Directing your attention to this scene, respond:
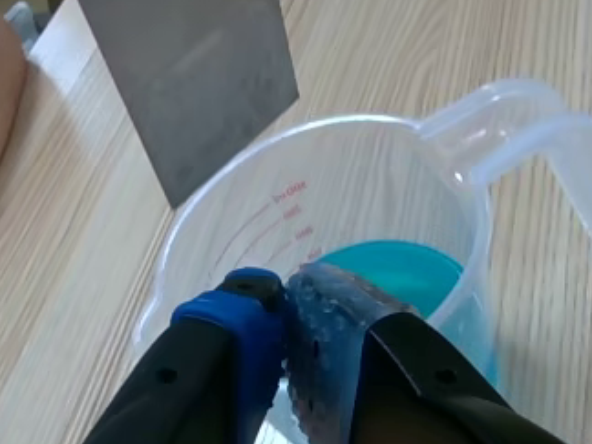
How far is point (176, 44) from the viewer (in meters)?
0.13

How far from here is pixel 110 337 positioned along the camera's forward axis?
318 mm

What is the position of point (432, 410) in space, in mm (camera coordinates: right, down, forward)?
(16, 22, 85)

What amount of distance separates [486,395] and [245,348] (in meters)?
0.04

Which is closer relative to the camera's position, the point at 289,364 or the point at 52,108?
the point at 289,364

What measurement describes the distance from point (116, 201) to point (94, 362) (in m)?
0.10

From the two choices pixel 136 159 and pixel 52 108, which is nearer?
pixel 136 159

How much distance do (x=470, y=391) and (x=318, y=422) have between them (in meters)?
0.03

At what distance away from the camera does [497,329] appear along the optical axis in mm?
253

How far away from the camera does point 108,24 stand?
0.382ft

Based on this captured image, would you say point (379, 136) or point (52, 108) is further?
point (52, 108)

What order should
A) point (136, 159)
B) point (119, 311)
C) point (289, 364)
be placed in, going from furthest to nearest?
point (136, 159)
point (119, 311)
point (289, 364)

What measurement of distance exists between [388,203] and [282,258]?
0.133 feet

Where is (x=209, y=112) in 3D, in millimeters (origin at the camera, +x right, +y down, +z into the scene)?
(-17, -21, 140)

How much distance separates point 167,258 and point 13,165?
0.28 metres

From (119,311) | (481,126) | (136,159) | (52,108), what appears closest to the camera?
(481,126)

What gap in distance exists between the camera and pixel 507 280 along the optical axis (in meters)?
0.27

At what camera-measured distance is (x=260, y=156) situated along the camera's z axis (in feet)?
0.74

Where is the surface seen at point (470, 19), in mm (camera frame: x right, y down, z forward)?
(85, -99, 368)

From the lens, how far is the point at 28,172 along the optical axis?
1.414 feet

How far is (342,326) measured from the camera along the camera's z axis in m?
0.11

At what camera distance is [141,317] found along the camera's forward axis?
0.32 meters

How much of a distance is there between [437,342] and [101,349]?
0.800ft
